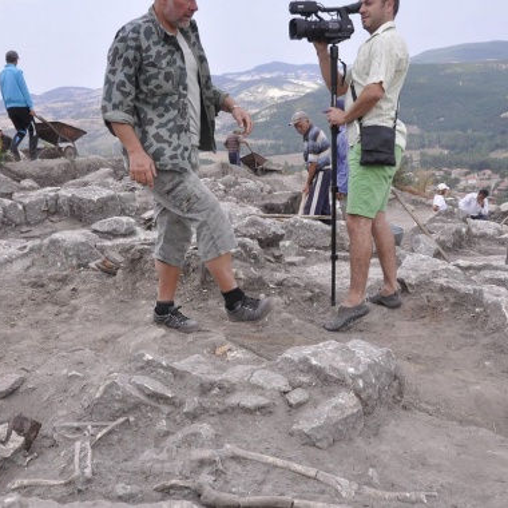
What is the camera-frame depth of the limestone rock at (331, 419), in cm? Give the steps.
Opposite edges: (293, 435), (359, 400)
Real size across the view ~ 30.5 cm
Apparent size = sqrt((359 - 293)**2 + (435 - 400)**2) = 75 px
Focal length ~ 640 px
Distance from the camera = focal length * real size / apparent size = 640 * 30.5 / 75 = 260.3 cm
